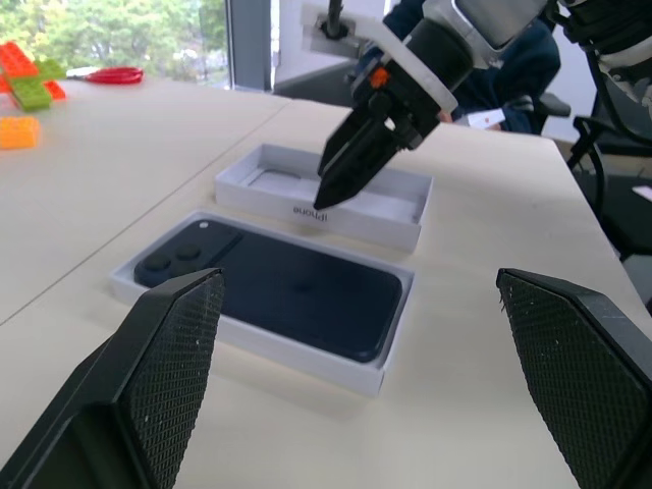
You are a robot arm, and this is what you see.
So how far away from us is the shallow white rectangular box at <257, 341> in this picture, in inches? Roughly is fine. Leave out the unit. 9
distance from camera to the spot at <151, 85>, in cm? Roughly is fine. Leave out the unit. 64
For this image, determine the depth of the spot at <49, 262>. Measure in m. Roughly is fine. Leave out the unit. 0.27
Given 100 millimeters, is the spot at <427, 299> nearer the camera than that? No.
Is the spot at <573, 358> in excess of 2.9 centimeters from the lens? Yes.
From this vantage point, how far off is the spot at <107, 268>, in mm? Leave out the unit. 272
